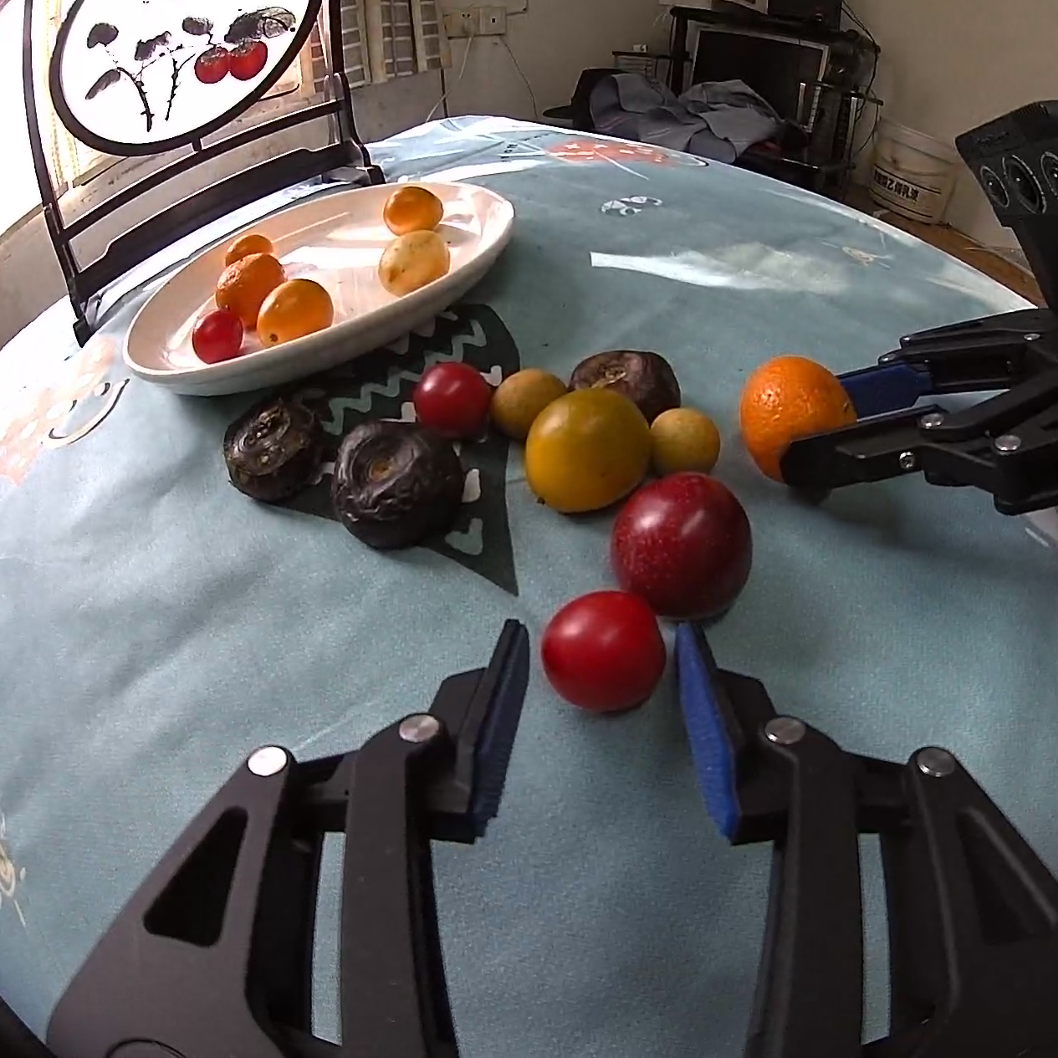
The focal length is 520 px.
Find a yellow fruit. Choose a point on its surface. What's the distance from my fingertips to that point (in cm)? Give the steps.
Where the fingertips would meet: pixel (598, 634), depth ~ 13.1 cm
Yellow fruit: pixel (588, 448), depth ~ 15.1 cm
Ahead = object depth - fingertip depth = 15.1 - 13.1 = 2.0 cm
Right of the fingertips ~ -0.3 cm
Down from the fingertips ~ -5.0 cm
Distance = sqrt(ahead**2 + right**2 + down**2) = sqrt(2.0**2 + (-0.3)**2 + (-5.0)**2) = 5.4 cm
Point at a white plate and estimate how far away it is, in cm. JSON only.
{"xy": [332, 240], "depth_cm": 31.8}
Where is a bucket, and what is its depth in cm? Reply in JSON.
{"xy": [913, 176], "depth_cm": 95.1}
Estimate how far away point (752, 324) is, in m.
0.245
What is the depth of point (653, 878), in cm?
9.7
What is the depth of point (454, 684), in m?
0.095
